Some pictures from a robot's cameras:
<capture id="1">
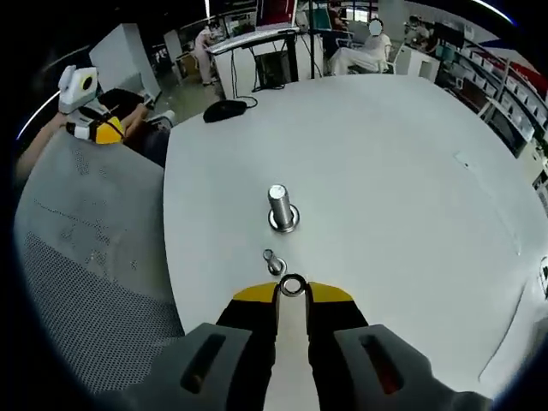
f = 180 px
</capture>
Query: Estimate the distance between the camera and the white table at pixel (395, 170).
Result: About 0.251 m
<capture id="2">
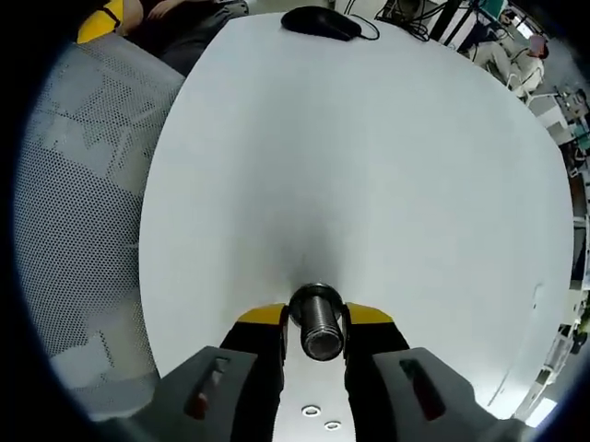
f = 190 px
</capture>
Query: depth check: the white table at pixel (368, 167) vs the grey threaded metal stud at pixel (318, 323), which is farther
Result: The white table
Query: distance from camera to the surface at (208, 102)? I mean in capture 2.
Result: About 0.160 m
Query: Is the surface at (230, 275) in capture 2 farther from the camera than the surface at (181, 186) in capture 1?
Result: No
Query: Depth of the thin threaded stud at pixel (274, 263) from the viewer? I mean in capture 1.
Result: About 0.192 m
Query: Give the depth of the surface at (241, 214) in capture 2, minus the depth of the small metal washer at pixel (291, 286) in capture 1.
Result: 0.021 m
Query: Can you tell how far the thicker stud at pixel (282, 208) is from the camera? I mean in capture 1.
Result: About 0.178 m
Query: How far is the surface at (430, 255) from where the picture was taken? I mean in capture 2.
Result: About 0.144 m
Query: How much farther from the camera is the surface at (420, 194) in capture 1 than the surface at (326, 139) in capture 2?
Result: 0.068 m
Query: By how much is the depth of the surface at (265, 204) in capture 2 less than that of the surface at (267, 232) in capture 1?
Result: 0.073 m
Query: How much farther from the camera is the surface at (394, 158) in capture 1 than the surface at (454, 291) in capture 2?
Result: 0.124 m
